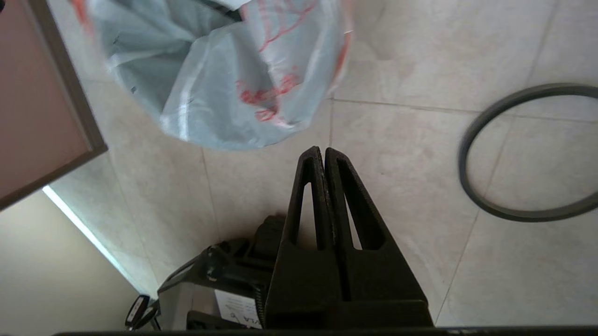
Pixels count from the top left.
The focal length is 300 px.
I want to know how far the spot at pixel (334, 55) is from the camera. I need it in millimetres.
266
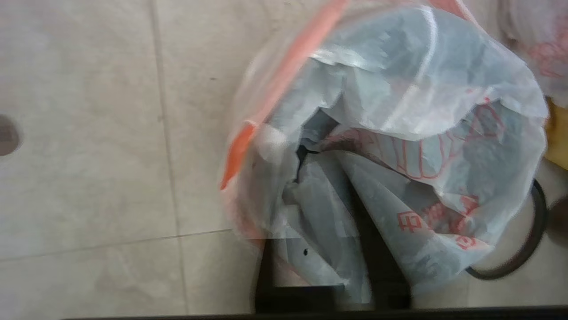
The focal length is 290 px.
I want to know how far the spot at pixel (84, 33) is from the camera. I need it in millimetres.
408
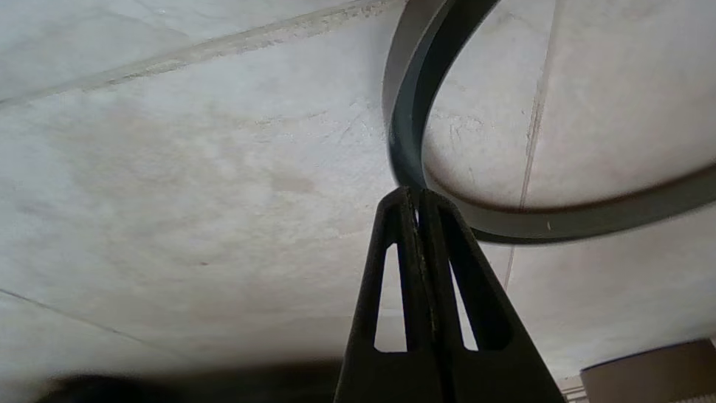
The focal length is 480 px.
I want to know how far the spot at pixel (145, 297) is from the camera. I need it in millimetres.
311
